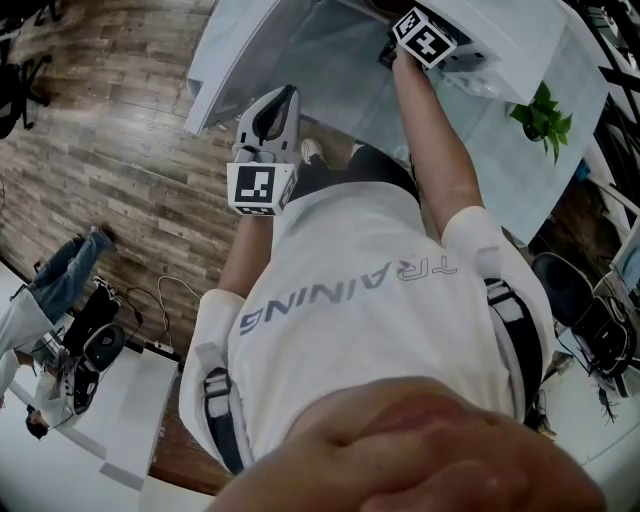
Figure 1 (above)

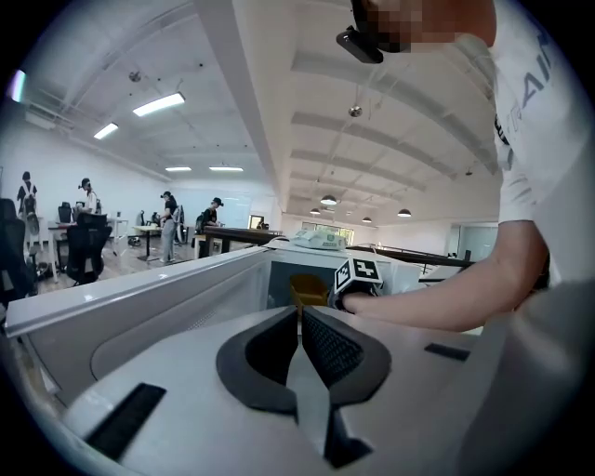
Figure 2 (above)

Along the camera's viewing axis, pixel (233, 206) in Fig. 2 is 17 feet out.
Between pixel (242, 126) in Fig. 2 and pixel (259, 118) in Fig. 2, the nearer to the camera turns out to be pixel (259, 118) in Fig. 2.
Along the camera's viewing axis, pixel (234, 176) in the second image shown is 16 feet out.
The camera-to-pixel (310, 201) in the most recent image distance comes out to 21 feet.
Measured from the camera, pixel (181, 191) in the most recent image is 16 feet away.
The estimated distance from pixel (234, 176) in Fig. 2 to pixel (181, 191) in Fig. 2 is 8 feet.
